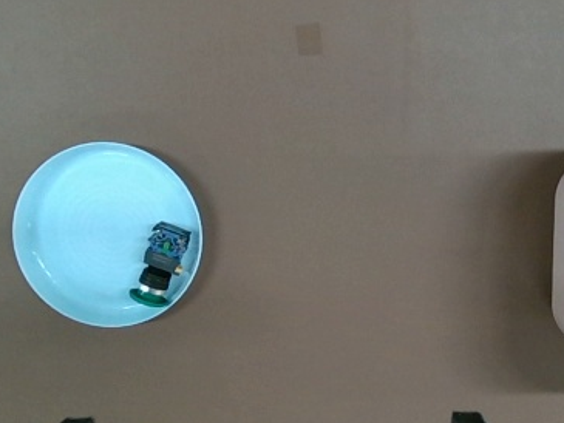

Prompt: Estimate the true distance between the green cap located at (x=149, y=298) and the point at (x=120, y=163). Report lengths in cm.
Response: around 14cm

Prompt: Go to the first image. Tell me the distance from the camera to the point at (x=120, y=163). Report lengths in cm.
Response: around 60cm

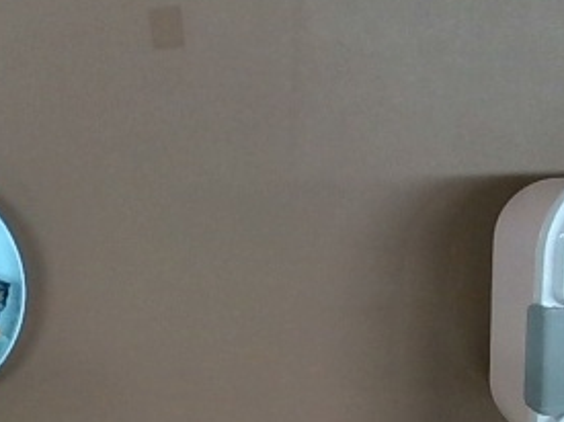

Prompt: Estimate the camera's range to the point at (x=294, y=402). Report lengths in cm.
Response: around 62cm

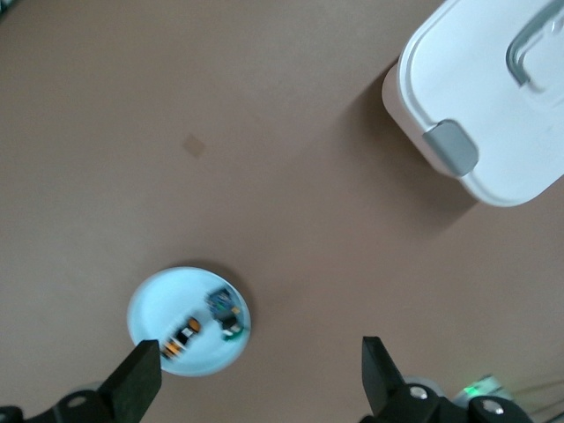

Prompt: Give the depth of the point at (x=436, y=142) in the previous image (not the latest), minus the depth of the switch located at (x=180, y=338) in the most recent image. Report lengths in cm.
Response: 9cm

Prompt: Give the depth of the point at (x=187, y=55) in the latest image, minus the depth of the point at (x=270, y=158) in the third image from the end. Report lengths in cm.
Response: -12cm

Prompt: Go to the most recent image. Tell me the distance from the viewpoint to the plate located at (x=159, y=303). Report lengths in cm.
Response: around 54cm

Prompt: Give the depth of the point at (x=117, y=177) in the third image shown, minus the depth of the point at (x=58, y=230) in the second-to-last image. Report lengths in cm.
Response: -8cm

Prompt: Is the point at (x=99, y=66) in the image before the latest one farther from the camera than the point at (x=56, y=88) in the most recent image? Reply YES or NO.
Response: YES

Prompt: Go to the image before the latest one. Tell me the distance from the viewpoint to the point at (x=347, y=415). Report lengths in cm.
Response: around 62cm

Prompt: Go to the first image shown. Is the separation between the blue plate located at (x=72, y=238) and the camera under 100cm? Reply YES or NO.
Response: YES

